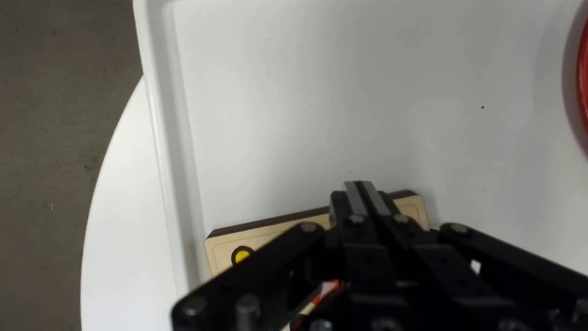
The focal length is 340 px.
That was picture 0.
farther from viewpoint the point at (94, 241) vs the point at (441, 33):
the point at (94, 241)
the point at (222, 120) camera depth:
319 mm
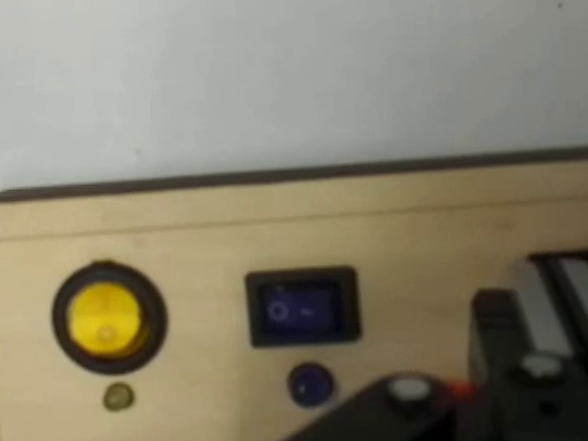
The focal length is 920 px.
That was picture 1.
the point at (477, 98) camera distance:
194 mm
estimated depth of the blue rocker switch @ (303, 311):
173 mm
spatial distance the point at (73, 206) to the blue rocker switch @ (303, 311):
48 mm
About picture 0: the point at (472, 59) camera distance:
297 mm
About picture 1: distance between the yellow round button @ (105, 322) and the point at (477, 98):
89 mm
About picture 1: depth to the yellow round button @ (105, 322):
180 mm
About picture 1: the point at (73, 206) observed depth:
180 mm
